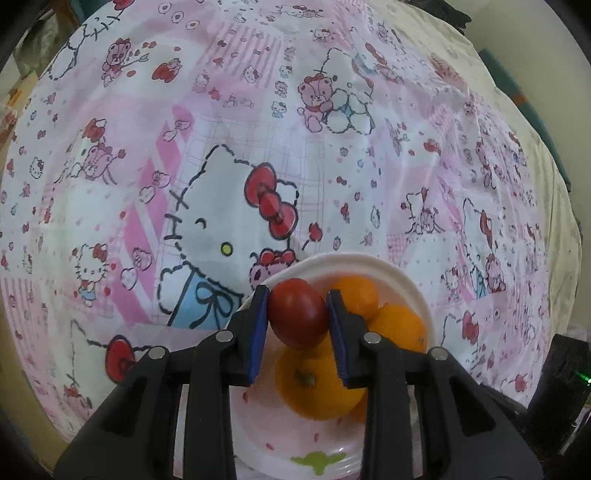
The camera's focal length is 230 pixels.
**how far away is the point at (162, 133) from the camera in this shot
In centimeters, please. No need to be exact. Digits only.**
14

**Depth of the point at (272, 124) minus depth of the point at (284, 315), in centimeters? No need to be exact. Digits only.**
8

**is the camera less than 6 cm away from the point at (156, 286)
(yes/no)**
no

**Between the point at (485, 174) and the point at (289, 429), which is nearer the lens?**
point at (289, 429)

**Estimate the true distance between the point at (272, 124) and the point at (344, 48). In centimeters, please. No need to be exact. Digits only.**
16

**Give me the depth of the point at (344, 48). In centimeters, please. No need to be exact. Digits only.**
21

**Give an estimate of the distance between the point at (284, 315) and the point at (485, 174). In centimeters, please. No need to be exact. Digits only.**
38

